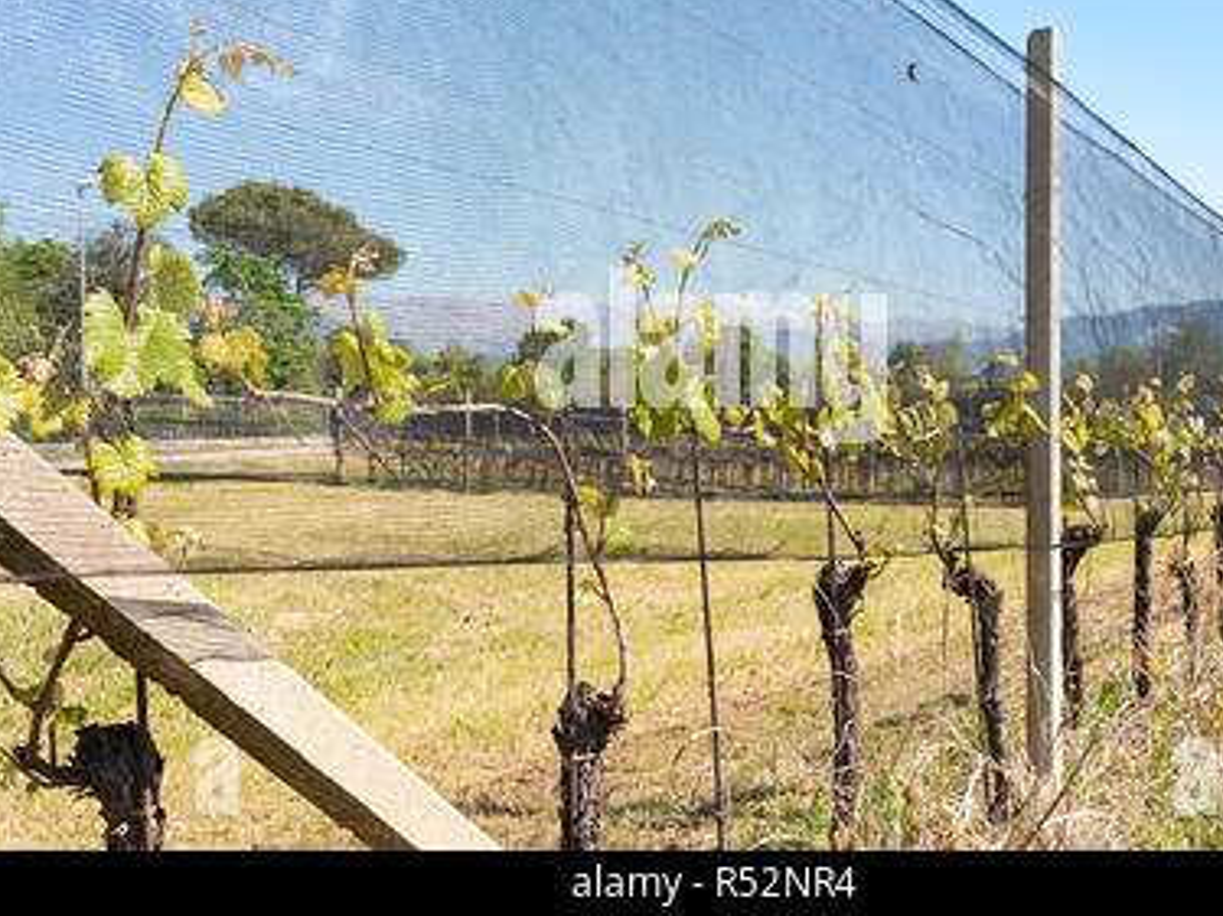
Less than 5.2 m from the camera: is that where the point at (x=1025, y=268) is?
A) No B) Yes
B
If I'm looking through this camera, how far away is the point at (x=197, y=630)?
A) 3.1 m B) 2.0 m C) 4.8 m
B
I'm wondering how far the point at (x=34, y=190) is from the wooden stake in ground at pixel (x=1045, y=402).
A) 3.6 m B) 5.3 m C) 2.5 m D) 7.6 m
C
